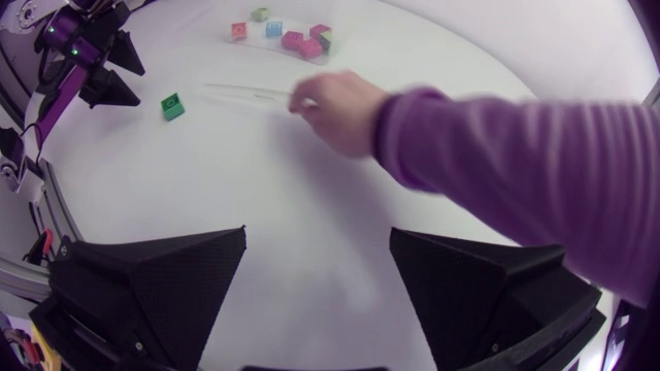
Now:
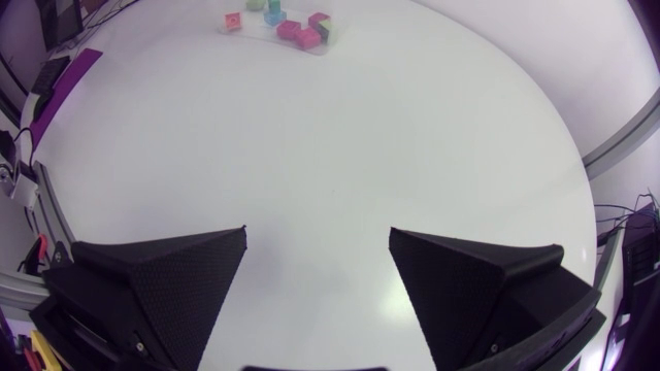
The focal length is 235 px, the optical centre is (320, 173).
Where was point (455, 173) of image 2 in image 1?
hidden
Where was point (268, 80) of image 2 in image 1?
[271, 89]
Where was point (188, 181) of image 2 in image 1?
[191, 186]
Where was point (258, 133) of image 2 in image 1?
[261, 140]
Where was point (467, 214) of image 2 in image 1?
[465, 221]
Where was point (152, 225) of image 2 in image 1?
[154, 227]
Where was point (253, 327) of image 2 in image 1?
[252, 330]
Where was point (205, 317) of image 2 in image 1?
on the gripper
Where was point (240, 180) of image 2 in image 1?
[243, 186]
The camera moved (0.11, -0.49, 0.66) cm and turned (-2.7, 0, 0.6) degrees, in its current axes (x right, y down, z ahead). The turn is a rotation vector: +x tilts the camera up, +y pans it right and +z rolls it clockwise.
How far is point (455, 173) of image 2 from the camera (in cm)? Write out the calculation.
Same point in image 1: hidden, so can't triangulate
Depth by eye ≈ 27.6 cm
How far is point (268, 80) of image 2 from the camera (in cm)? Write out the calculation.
Same point in image 1: (271, 89)
Lens distortion: too large to triangulate
Depth by eye ≈ 31.8 cm
